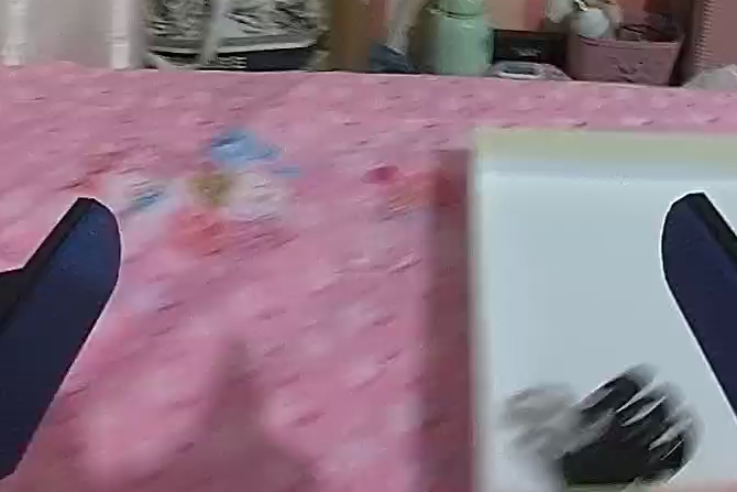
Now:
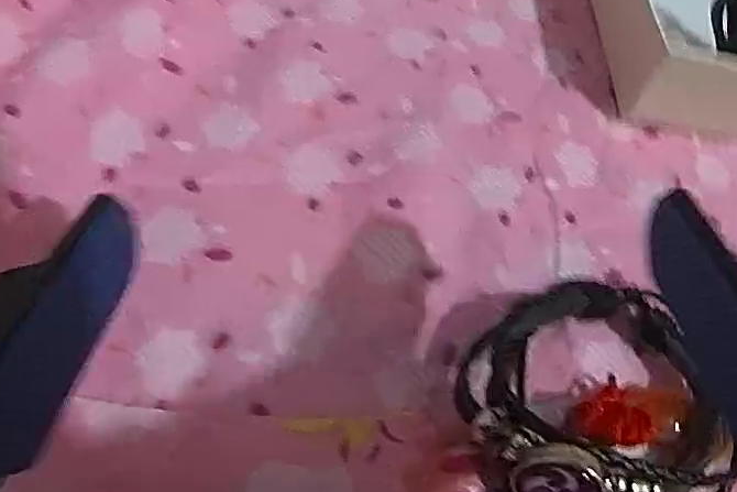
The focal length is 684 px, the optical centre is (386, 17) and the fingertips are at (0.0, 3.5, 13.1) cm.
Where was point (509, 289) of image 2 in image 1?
out of view
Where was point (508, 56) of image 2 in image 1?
[372, 478]
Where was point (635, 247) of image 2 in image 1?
out of view
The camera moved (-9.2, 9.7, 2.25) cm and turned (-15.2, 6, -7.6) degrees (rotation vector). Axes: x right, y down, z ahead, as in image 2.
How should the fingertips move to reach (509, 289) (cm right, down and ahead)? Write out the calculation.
Same point in image 1: out of view, so can't triangulate
Estimated depth ≈ 16.0 cm
Right of the camera ≈ 3.1 cm
Down from the camera ≈ 6.8 cm
Offset = (right, down, depth) - fingertips = (3.1, 6.8, 16.0) - (0.0, 3.5, 13.1) = (3.1, 3.3, 2.9) cm
Between the fingers? no
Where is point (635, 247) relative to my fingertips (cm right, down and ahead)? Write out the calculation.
Same point in image 1: out of view, so can't triangulate
Estimated depth ≈ 17.7 cm
Right of the camera ≈ 7.1 cm
Down from the camera ≈ 6.5 cm
Offset = (right, down, depth) - fingertips = (7.1, 6.5, 17.7) - (0.0, 3.5, 13.1) = (7.1, 3.0, 4.6) cm
Between the fingers? no
